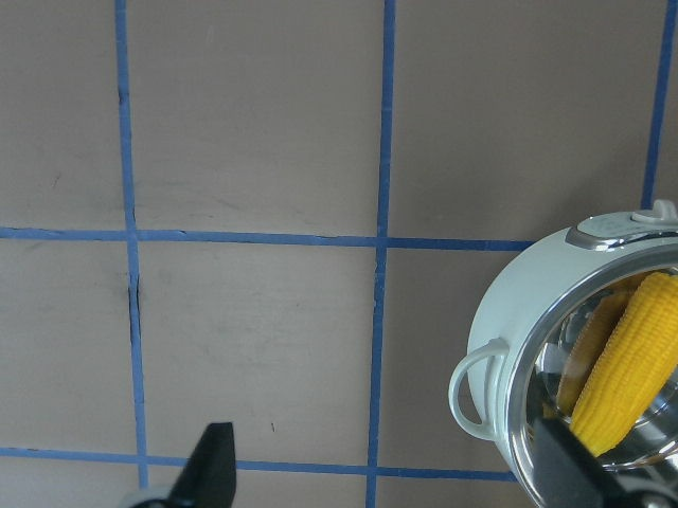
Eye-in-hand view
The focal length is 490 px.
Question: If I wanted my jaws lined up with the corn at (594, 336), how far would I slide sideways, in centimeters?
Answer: 20.7 centimeters to the right

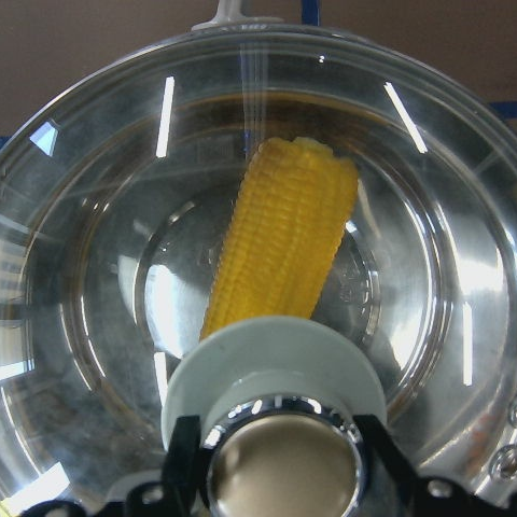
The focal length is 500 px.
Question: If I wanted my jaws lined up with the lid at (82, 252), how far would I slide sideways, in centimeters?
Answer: 8.6 centimeters to the left

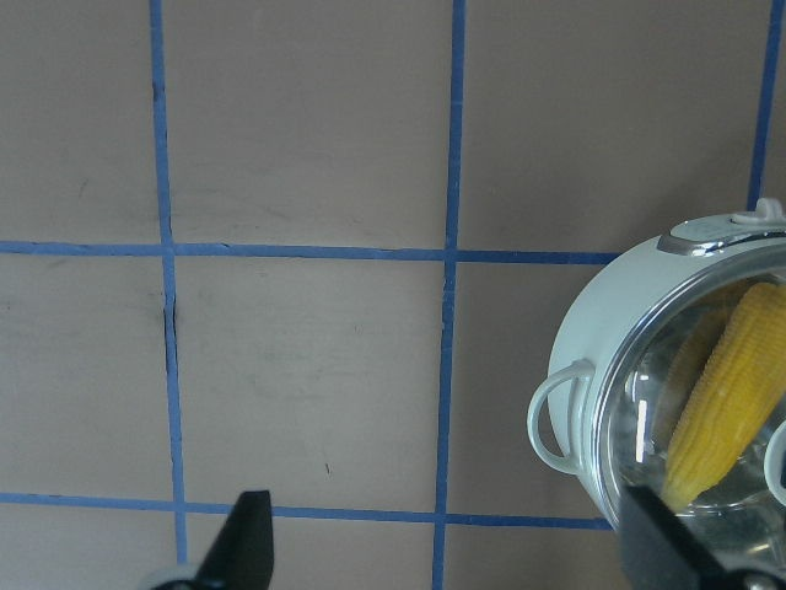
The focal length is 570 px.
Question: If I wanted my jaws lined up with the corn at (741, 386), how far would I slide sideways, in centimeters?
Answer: 22.2 centimeters to the right

